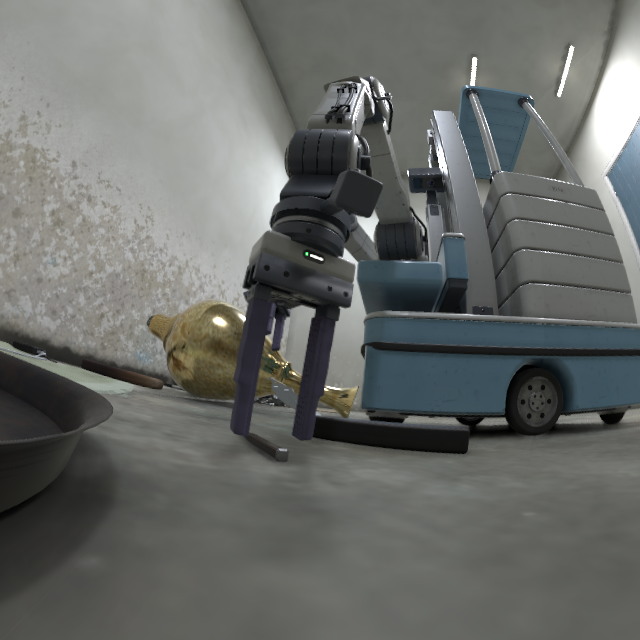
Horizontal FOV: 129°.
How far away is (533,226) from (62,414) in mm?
772

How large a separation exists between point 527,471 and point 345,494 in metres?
0.143

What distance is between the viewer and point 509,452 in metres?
0.239

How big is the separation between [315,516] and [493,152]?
0.895 metres

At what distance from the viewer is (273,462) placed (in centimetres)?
17.2

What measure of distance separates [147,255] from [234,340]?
0.710 meters

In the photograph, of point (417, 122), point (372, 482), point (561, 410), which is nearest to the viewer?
point (372, 482)

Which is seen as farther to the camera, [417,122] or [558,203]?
[417,122]

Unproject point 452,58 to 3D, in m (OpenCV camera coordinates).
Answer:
(1.118, -2.206, 1.494)

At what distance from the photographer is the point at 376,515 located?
9.4cm

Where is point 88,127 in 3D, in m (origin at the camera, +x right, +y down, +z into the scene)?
(-0.851, -0.708, 0.627)

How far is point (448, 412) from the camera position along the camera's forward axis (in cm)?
42.6

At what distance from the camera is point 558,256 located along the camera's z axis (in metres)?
0.458

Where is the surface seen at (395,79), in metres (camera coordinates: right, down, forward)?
(0.676, -2.153, 1.853)

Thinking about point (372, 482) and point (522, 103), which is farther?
point (522, 103)

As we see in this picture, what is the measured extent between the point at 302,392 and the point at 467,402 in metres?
0.337

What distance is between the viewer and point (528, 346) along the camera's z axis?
417 mm

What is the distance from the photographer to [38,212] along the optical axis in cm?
53.9

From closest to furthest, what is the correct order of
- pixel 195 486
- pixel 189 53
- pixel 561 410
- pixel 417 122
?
pixel 195 486
pixel 561 410
pixel 189 53
pixel 417 122

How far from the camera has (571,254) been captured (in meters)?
0.455

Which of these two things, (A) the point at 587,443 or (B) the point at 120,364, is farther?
(B) the point at 120,364

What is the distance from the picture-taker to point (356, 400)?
2.411 meters

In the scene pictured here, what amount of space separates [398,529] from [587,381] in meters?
0.555
